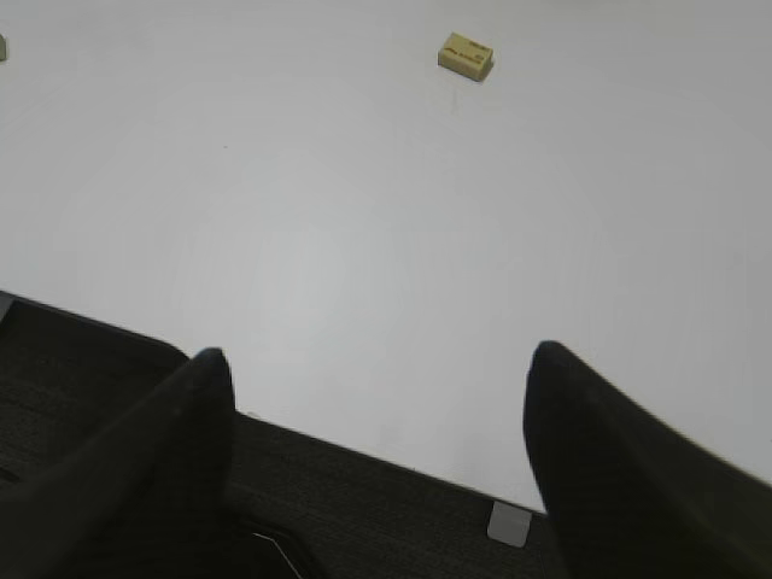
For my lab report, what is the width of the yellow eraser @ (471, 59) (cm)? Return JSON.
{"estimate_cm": 2.2}
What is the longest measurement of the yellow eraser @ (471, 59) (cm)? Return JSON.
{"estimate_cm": 3.5}
